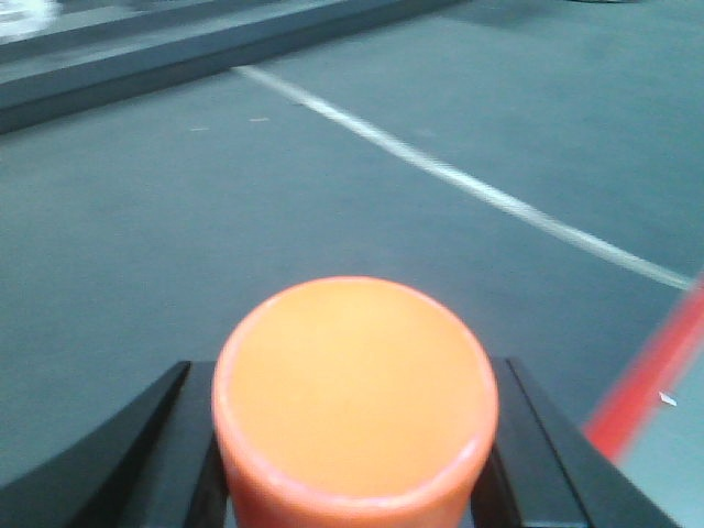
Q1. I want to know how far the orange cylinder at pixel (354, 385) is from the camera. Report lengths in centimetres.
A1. 9.0

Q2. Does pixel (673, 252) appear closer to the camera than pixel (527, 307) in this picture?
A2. no

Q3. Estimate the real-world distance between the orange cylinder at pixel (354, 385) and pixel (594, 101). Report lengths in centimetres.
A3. 107.7

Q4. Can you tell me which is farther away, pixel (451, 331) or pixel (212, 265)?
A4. pixel (212, 265)

